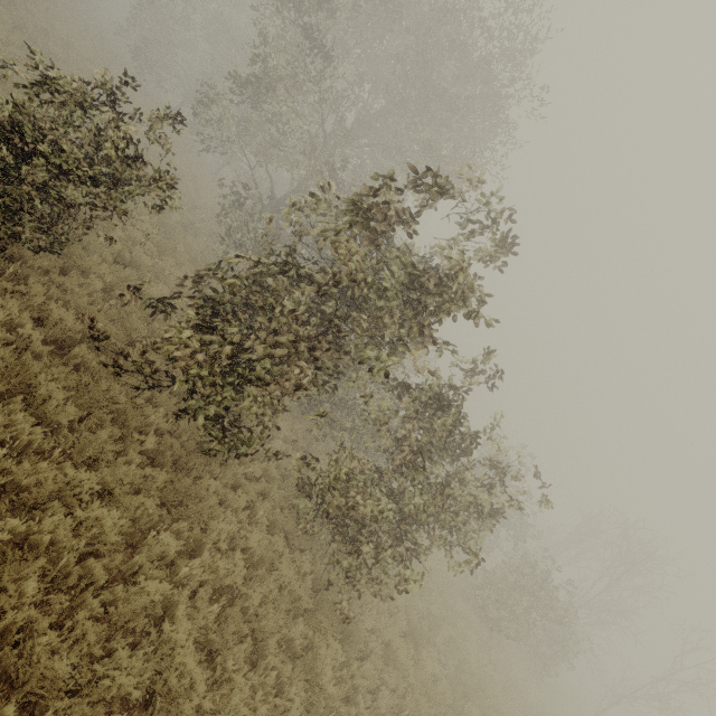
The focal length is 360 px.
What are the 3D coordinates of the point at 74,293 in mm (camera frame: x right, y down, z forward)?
(-5910, -1341, 7461)

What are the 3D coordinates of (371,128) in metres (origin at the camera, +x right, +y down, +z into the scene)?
(0.69, -11.34, 17.66)

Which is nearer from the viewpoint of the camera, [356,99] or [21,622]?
[21,622]

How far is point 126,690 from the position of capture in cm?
403

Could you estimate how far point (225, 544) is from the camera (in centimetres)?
634

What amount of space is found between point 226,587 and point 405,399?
463 centimetres

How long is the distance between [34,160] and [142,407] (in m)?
4.46

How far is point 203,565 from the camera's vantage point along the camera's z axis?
6.02m

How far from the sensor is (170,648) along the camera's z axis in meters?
4.94

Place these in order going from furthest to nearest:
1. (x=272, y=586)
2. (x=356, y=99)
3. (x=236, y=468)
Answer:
(x=356, y=99) > (x=236, y=468) > (x=272, y=586)

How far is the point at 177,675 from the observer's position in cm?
460

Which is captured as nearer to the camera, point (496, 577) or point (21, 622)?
point (21, 622)

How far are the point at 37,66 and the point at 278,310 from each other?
4.31 metres

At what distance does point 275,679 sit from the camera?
5.54 m

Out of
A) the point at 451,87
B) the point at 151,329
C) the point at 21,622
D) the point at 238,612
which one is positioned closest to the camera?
the point at 21,622

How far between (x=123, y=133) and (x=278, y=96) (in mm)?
12177

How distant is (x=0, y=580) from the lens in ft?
12.8

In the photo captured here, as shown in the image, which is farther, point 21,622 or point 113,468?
point 113,468

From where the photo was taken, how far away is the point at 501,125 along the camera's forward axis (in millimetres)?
16062

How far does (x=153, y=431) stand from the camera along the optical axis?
7.09 m

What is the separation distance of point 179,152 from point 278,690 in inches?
1253
